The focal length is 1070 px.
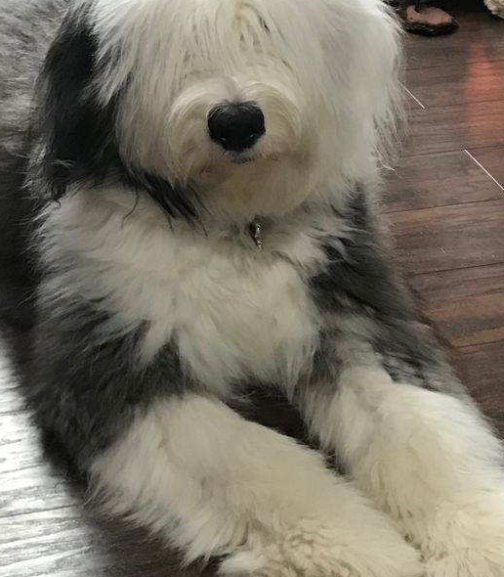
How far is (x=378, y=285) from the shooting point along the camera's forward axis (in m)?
1.76

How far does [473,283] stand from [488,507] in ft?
2.43

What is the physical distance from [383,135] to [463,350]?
42 cm

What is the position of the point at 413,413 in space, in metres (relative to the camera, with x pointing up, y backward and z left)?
(-0.18, -1.58, -0.24)

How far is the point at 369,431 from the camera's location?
5.22 feet

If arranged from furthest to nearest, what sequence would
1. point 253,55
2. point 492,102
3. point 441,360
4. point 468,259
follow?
point 492,102 > point 468,259 > point 441,360 > point 253,55

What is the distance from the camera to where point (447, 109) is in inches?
111

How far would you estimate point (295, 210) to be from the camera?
170 centimetres

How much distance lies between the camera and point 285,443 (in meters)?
1.57

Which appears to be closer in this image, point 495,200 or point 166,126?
point 166,126

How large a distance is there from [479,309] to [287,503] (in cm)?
73

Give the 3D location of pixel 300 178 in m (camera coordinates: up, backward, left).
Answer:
(0.16, -1.59, -0.07)

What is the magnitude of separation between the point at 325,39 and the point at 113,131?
1.10ft

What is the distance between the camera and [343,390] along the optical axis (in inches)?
65.1

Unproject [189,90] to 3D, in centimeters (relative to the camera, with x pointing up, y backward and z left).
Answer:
(27, -145, 8)

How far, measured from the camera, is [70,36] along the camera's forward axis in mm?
1575

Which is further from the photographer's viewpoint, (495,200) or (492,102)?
(492,102)

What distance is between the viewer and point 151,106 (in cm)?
149

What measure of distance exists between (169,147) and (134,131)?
0.07 m

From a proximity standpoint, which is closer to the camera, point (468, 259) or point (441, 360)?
point (441, 360)

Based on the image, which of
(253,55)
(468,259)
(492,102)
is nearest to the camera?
(253,55)

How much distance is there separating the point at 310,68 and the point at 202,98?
169 mm

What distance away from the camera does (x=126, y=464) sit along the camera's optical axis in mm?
1570
